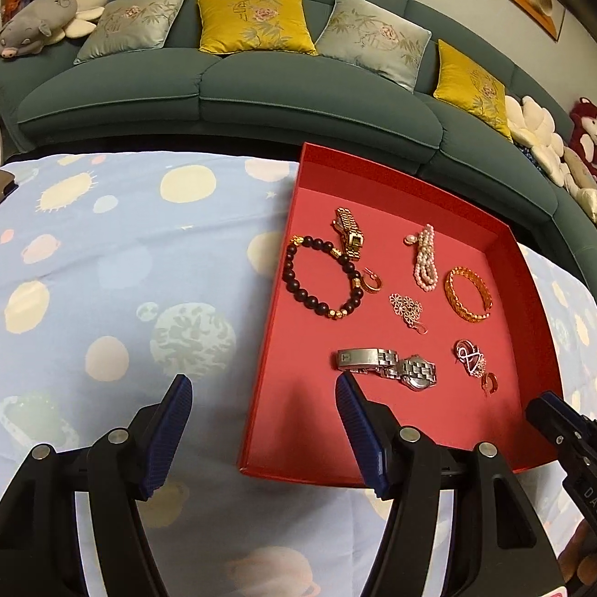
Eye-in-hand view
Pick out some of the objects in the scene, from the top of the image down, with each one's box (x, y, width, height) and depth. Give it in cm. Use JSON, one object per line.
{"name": "red box", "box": [239, 144, 323, 343], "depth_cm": 14.4}
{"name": "gold wristwatch", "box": [332, 208, 32, 53], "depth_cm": 20.8}
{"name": "pearl bracelet", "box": [404, 224, 35, 68], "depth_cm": 21.6}
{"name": "black bead bracelet", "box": [282, 236, 82, 84], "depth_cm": 18.3}
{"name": "amber bracelet", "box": [445, 267, 48, 56], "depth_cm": 20.0}
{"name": "silver wristwatch", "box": [337, 348, 100, 43], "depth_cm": 16.2}

